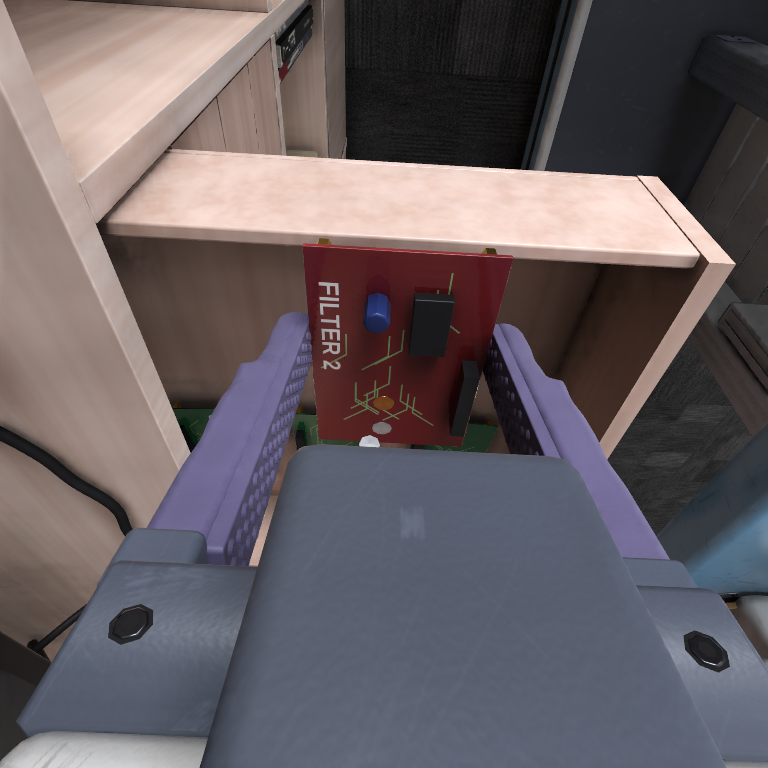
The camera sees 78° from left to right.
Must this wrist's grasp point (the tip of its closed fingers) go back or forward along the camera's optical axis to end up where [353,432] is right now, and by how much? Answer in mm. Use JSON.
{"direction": "forward", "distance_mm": 27}

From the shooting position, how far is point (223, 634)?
5.5cm

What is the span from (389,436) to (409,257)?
0.084 m

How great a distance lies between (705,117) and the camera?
0.888m

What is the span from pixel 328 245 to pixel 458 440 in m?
0.099

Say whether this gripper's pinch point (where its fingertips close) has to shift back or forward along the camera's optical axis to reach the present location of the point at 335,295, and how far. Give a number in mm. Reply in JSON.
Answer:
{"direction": "back", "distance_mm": 22}

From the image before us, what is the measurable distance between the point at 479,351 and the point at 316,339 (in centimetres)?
5.5

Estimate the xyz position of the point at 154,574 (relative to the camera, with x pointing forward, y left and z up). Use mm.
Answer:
(61, 29, -24)

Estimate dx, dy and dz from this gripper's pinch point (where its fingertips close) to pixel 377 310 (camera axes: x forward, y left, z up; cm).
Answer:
(-3.0, 0.7, 0.6)

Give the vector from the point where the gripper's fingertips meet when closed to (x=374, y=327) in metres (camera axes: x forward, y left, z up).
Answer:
(-0.027, 0.008, 0.001)

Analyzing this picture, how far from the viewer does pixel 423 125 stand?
3.657ft

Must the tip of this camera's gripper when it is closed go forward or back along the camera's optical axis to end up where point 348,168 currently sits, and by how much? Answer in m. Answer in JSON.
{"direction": "forward", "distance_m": 0.057}

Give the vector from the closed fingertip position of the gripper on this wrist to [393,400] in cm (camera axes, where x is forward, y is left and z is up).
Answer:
(1.2, 0.2, -2.2)

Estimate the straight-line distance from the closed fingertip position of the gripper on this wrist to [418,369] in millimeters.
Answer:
12

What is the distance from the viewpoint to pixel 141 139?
0.201m

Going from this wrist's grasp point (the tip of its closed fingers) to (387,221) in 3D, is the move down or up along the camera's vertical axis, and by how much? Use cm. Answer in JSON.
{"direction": "up", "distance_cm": 4.9}

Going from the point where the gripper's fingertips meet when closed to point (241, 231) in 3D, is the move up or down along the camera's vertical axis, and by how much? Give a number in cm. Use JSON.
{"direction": "up", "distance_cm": 4.3}

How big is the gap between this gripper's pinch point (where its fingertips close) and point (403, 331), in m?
0.013

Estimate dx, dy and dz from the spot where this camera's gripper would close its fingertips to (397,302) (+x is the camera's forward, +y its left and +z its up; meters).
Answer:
(-0.021, 0.001, 0.010)

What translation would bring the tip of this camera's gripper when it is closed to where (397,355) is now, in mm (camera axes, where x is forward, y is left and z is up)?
(-5, 1, -6)
